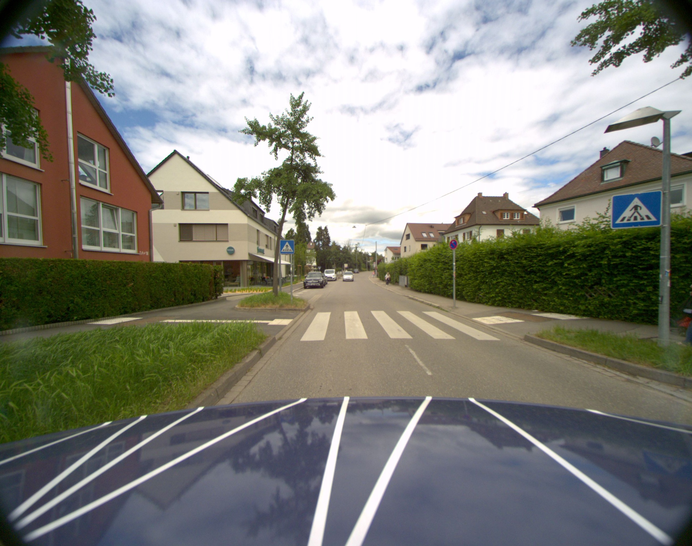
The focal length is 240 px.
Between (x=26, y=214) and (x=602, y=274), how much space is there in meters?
18.6

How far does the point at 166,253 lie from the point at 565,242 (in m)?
28.1

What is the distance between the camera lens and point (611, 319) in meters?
6.79

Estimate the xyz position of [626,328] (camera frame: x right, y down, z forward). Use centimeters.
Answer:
(729, 139, 634)

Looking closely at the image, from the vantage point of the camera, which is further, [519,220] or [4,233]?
[519,220]

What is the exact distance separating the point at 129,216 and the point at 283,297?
31.7 feet

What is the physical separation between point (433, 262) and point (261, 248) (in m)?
19.8

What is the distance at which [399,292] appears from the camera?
19.7 metres

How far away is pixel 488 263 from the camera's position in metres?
10.0

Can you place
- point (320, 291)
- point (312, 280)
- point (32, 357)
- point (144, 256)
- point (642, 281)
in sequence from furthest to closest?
point (312, 280), point (320, 291), point (144, 256), point (642, 281), point (32, 357)

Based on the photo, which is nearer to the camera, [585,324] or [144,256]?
[585,324]

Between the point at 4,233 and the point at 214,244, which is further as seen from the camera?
the point at 214,244

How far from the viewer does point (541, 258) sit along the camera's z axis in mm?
8248

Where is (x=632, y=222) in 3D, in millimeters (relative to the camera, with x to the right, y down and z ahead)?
(4912, -917, 4190)

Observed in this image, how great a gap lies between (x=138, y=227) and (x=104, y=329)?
852cm

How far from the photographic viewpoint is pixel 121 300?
7.84 meters

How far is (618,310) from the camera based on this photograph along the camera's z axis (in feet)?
21.8

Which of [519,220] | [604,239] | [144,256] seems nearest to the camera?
[604,239]

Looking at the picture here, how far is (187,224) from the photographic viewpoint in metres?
22.9

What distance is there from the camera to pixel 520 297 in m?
8.90

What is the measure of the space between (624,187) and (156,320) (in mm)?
29427

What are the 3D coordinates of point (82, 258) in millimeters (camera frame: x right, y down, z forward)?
(-10997, -703, 10093)

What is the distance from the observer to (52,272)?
21.1 feet
